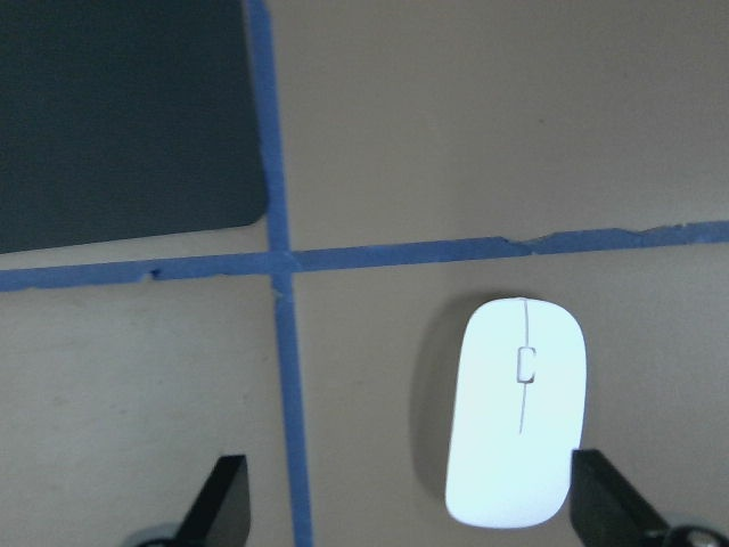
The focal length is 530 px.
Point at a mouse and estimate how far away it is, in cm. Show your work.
Location: (522, 364)
Endpoints: (453, 406), (582, 421)
Span in pixels = sqrt((582 - 453)^2 + (421 - 406)^2) = 130 px
Real span ≈ 5.9 cm
Distance = focal length * real span / span in pixels = 530 * 5.9 / 130 = 24.1 cm
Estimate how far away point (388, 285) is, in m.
0.247
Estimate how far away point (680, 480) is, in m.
0.264
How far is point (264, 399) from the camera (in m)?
0.255
